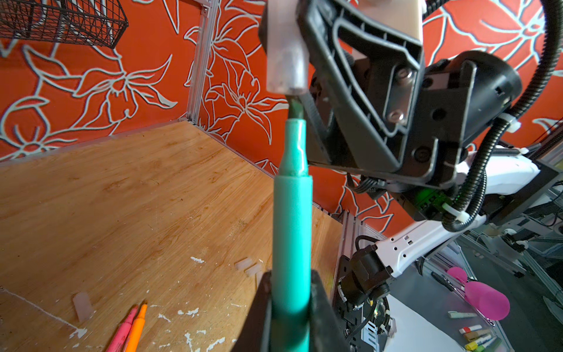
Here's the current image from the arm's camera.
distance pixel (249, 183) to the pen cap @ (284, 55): 609 mm
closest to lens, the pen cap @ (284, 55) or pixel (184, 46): The pen cap @ (284, 55)
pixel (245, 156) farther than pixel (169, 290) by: 493 mm
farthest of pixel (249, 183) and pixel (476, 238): Pixel (476, 238)
